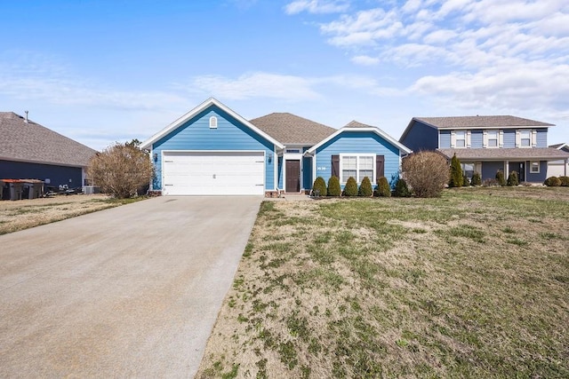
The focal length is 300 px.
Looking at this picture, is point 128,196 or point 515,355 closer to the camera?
point 515,355

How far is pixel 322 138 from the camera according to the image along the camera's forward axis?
2095 centimetres

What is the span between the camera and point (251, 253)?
582 centimetres

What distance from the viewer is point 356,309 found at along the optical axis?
12.1 ft

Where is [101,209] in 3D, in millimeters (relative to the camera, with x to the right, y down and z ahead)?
(-6849, 767, 11422)

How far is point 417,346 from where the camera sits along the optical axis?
3.01 metres

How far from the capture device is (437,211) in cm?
1041

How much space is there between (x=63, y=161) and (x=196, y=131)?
41.3 feet

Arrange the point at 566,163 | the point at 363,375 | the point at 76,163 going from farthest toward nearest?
the point at 566,163
the point at 76,163
the point at 363,375

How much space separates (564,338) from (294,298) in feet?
9.40

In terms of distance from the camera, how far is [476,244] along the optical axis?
6.16 meters

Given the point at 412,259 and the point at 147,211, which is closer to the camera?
the point at 412,259

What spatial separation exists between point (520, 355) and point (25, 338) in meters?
4.84

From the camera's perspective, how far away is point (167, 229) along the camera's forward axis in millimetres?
7988

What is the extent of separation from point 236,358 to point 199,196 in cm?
1413

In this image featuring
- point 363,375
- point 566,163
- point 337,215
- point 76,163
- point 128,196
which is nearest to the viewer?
point 363,375

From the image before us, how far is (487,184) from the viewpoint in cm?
2514

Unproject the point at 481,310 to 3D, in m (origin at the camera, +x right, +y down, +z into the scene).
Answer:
(2.36, 1.45, 3.65)

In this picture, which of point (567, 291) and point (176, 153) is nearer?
point (567, 291)

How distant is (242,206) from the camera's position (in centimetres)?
1239

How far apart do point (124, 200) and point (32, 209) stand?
339cm

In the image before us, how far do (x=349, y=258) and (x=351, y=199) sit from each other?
10.4m

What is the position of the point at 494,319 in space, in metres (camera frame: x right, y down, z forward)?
(2.40, 1.48, 3.47)
